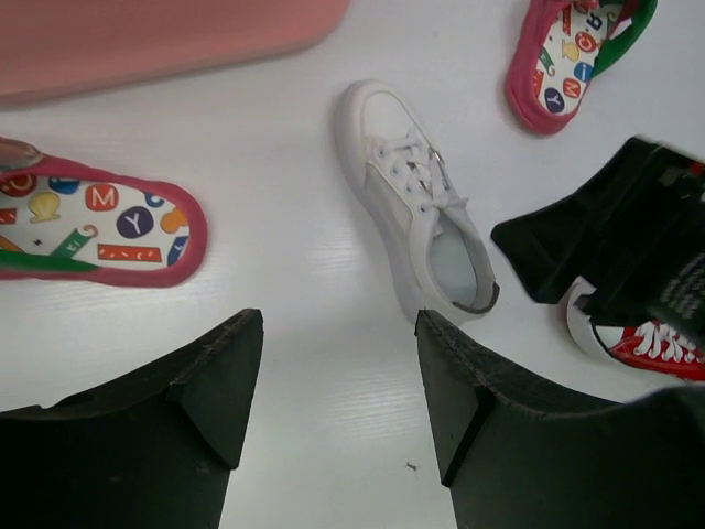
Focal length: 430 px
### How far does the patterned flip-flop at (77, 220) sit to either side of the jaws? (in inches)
left: 8 inches

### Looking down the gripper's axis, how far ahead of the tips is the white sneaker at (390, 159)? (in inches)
about 9 inches

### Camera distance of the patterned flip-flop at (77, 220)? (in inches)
about 12 inches

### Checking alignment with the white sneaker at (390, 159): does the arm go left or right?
right

